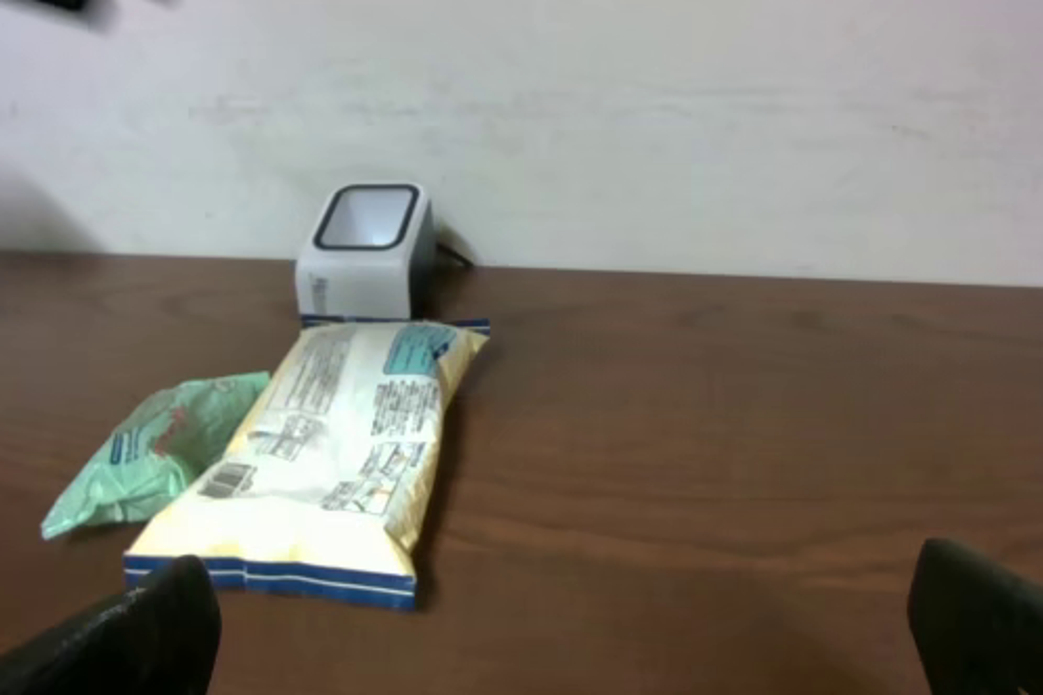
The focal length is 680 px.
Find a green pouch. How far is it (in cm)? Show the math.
Position in the image: (172, 434)
Endpoints: (76, 527), (238, 376)
Span in pixels = sqrt((238 - 76)^2 + (527 - 376)^2) = 221 px
True span ≈ 11.4 cm
Depth = focal length * true span / span in pixels = 680 * 11.4 / 221 = 35.1 cm
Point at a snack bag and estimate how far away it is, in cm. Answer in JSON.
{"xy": [298, 516], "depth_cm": 29.7}
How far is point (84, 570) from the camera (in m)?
0.32
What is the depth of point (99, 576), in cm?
32.1
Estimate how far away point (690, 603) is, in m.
0.29
